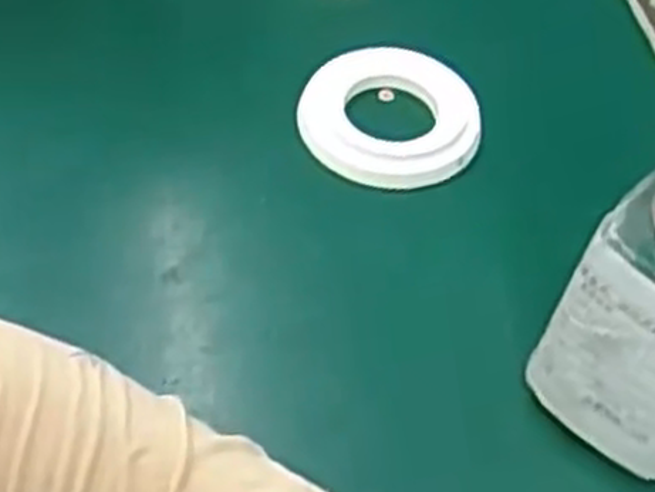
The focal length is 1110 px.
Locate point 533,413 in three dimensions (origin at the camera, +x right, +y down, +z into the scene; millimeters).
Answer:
(70, 57, 385)

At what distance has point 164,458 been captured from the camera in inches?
11.64

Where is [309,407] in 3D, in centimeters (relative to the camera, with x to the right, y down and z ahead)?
(-0.7, 5.5, 37.8)

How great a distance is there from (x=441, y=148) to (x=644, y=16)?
14.5 cm

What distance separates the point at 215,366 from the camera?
0.383m

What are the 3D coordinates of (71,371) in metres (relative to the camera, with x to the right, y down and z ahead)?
(-0.072, 0.035, 0.307)

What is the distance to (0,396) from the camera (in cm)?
29.2

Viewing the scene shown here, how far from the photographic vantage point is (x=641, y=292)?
12.53 inches

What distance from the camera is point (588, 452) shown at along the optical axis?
37.5cm

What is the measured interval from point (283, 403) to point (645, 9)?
0.275m

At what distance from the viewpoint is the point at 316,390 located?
1.257ft

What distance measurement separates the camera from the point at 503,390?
1.273 ft

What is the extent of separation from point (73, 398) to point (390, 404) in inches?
4.88

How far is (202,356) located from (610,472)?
14.1 centimetres

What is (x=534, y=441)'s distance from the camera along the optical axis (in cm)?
38.0

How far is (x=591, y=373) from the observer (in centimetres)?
35.0
